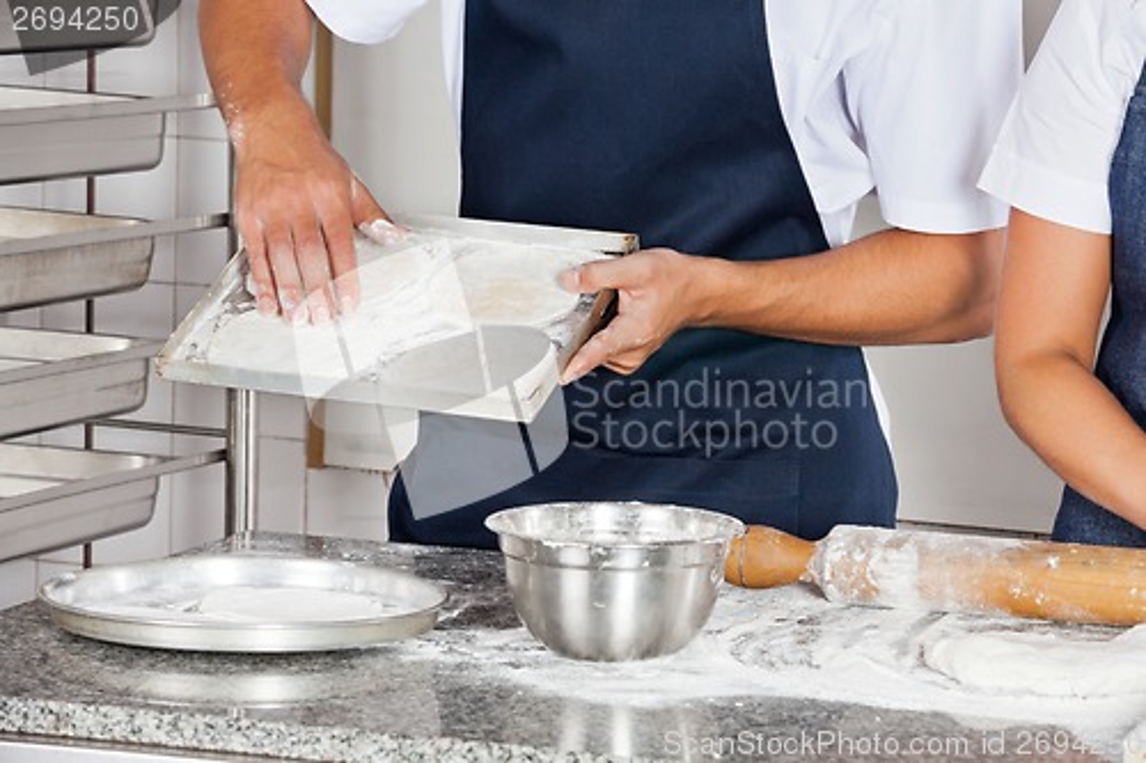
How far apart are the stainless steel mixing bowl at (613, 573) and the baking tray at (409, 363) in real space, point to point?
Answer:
1.2 ft
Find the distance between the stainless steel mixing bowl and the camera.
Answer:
6.8 ft
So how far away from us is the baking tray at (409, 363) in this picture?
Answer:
7.8 ft
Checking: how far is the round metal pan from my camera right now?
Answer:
7.5 ft
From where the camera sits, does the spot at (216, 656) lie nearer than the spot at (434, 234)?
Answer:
yes
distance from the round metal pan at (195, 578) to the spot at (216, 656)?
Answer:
0.6 ft
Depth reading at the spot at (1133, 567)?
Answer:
7.5 ft
